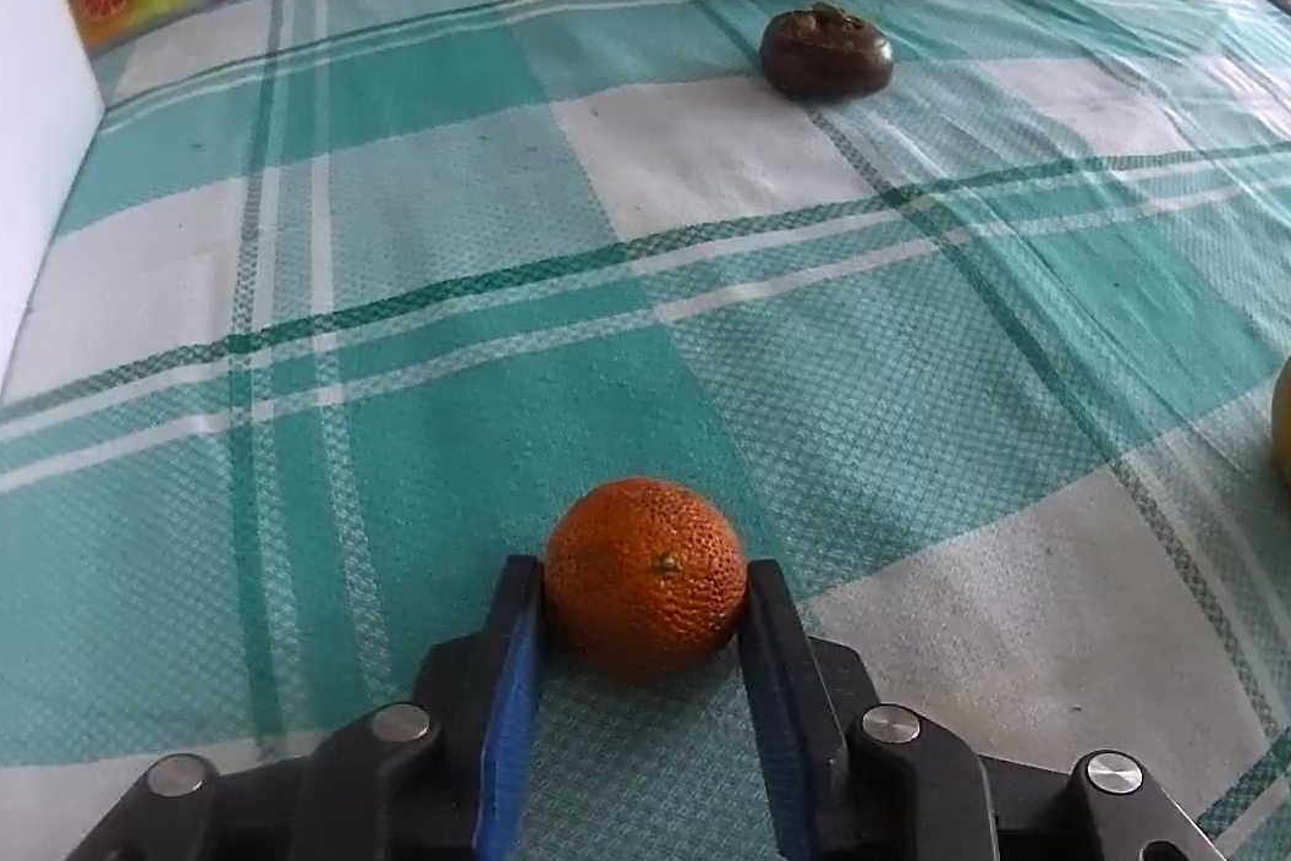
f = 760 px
Q: Before the grasp: does the orange @ (643, 561) fit within a 5 cm grip aperture?
[a] No
[b] Yes
A: [b] Yes
Q: What's the camera depth reading for the orange @ (643, 561)?
[a] 20.4 cm
[b] 5.7 cm
[c] 10.7 cm
[d] 38.6 cm
A: [c] 10.7 cm
